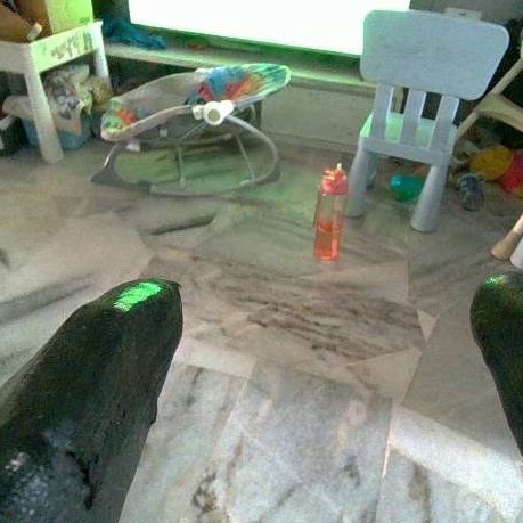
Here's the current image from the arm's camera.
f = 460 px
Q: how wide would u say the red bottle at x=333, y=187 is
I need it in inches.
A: 3.2
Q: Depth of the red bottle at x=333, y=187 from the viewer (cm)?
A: 121.4
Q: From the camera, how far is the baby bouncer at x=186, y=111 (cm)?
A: 144.6
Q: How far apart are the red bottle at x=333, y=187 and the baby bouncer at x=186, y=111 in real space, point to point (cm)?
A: 57.0
